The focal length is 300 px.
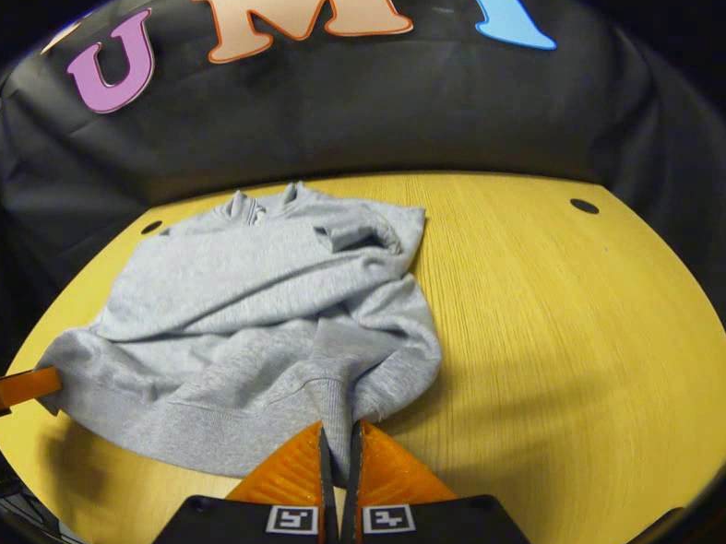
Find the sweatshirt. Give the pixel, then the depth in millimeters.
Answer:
[251,322], 237 millimeters

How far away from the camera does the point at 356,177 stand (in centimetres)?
54.0

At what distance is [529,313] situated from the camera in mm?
237

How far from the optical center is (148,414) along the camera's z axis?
16.6 cm

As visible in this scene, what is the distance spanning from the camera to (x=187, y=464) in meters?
0.133

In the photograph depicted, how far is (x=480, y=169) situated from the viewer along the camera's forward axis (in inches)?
20.63

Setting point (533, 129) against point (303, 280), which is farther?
point (533, 129)

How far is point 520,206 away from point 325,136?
0.367 metres

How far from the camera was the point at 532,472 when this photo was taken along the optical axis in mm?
125

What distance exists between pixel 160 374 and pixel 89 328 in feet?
0.539

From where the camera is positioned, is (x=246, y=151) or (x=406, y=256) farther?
(x=246, y=151)

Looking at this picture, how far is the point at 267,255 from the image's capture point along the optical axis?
1.017 feet

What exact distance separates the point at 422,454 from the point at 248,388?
0.131 m

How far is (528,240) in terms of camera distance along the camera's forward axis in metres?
0.331

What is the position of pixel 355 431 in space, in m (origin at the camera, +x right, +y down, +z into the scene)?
(-0.002, 0.086, 0.123)

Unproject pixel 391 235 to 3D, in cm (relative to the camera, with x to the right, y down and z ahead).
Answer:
(2.6, -3.8, 27.0)

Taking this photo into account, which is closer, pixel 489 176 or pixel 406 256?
pixel 406 256

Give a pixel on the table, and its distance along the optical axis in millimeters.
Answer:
(583, 349), 195 millimeters

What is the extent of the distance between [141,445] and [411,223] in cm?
37.9
